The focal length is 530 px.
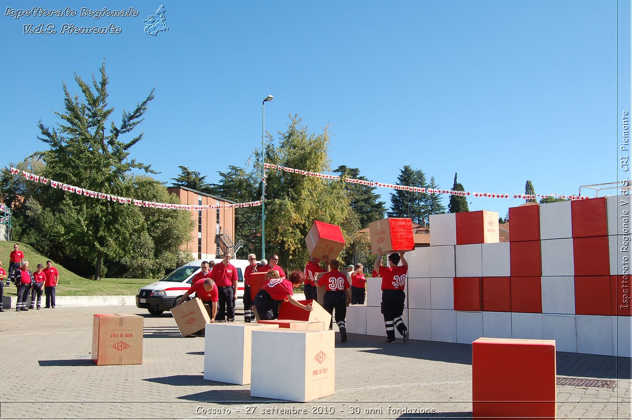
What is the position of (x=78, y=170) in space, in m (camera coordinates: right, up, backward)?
(-12.99, 2.15, -29.09)

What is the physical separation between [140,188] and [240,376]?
2635 centimetres

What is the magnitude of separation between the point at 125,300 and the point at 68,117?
11869 mm

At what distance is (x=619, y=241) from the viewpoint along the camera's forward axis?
9461 millimetres

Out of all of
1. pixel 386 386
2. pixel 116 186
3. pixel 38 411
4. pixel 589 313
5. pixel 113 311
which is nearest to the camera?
pixel 38 411

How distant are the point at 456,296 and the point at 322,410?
677 cm

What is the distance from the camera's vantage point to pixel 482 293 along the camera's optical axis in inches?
442

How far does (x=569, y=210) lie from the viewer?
10.1 metres

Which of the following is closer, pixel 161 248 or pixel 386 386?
pixel 386 386

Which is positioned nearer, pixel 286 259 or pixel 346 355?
pixel 346 355

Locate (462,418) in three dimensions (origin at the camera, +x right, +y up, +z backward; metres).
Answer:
(1.47, -2.09, -5.34)

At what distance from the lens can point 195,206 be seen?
1086 inches

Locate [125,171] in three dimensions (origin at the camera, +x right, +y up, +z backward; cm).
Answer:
(-1095, 219, -3045)

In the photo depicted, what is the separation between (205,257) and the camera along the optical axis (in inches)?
2502

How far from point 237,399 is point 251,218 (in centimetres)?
4635

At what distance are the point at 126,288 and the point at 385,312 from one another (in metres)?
19.3

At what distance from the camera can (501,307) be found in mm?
10922

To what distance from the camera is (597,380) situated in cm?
729

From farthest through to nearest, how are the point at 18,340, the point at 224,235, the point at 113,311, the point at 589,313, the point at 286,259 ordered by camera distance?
the point at 224,235
the point at 286,259
the point at 113,311
the point at 18,340
the point at 589,313

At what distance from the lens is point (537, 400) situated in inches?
193

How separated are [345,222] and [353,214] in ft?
19.8

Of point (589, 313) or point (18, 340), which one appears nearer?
point (589, 313)

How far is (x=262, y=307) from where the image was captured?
10016 mm
